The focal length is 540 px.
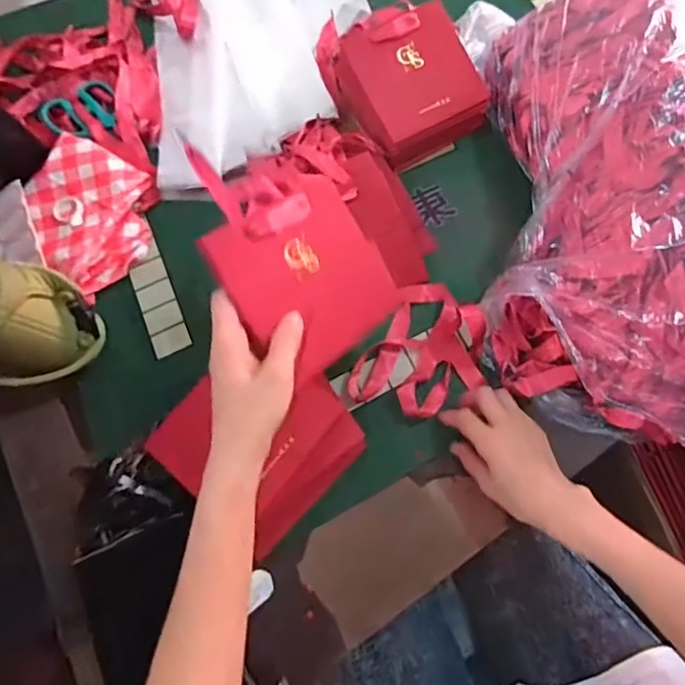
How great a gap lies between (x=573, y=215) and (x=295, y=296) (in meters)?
0.300

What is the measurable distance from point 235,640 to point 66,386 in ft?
1.149

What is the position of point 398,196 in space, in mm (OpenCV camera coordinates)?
(66, -169, 608)

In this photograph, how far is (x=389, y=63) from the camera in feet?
2.004

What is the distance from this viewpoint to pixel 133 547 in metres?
0.562

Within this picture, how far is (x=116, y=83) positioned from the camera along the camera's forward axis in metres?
0.748

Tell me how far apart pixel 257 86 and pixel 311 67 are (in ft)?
0.253

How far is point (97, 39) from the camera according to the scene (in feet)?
2.566

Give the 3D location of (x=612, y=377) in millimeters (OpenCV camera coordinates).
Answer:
(256, 34, 491)

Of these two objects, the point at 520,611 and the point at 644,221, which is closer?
the point at 644,221

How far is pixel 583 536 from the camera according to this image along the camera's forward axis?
1.533ft

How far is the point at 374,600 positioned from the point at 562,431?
24.2 cm

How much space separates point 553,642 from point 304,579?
24.3cm

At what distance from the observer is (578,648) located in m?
0.533

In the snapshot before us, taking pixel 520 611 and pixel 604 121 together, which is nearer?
pixel 604 121

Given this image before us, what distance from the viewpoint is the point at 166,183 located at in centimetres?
68.6

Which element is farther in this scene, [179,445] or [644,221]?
[179,445]

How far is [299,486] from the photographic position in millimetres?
561

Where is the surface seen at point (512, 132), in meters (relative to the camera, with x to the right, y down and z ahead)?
(0.210, -0.258, 0.617)

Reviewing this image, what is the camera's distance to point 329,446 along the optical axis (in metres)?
0.558

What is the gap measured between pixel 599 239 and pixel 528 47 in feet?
0.858

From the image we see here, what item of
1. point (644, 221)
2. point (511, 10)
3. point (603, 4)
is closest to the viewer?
point (644, 221)

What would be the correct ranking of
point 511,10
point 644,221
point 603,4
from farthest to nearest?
point 511,10 → point 603,4 → point 644,221
